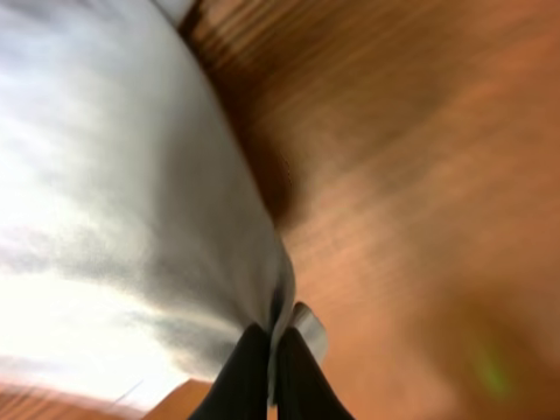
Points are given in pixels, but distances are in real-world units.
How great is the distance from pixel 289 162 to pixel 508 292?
0.115 m

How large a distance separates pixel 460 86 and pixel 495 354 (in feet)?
0.454

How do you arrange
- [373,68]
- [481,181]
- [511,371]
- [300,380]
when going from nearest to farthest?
[300,380], [373,68], [481,181], [511,371]

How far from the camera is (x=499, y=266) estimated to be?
0.162 meters

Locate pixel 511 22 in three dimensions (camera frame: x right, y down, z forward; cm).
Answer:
(6.9, -5.6, 11.4)

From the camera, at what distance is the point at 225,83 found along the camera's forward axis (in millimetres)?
124

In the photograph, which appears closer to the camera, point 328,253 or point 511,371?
point 328,253

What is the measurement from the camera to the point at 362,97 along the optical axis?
12.6cm

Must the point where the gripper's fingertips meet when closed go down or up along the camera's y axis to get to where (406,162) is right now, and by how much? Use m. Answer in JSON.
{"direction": "up", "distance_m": 0.051}

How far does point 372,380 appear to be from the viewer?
202mm

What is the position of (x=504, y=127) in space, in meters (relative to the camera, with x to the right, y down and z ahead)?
(0.077, -0.028, 0.131)

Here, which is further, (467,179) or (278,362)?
(467,179)

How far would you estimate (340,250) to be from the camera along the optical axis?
0.158 meters

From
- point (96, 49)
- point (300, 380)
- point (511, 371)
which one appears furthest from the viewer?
point (511, 371)

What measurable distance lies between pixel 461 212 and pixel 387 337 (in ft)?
0.240

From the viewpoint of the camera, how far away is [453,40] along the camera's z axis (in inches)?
4.58

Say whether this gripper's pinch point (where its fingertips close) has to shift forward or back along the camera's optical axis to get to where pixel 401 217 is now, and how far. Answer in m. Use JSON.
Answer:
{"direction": "forward", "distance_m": 0.055}

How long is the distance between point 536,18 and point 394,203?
0.072m

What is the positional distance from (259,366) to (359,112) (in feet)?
0.296

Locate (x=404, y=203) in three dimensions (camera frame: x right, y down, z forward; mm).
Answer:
(48, -2, 146)

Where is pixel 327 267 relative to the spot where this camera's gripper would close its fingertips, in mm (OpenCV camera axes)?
(23, -10, 68)

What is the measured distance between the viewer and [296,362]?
0.236ft

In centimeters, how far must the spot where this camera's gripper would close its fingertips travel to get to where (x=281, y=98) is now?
7.8

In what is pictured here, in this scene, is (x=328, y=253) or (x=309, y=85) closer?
(x=309, y=85)

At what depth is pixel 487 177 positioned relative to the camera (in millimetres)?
140

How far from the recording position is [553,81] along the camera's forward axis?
0.402ft

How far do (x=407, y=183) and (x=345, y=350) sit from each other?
9.5cm
